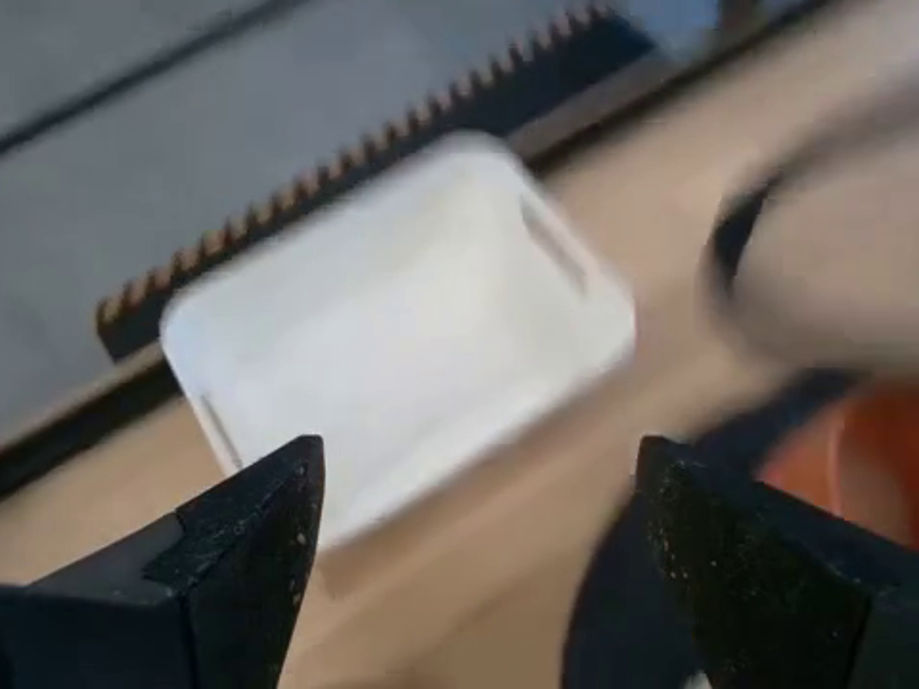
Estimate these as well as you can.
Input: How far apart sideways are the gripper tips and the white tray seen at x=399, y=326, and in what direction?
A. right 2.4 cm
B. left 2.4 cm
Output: B. left 2.4 cm
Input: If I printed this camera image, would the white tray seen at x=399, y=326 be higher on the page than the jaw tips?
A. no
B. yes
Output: B. yes
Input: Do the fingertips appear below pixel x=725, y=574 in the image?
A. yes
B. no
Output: B. no
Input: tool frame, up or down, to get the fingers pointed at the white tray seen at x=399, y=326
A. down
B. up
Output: A. down
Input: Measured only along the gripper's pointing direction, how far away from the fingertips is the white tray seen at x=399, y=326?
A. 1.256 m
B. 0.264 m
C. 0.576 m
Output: B. 0.264 m
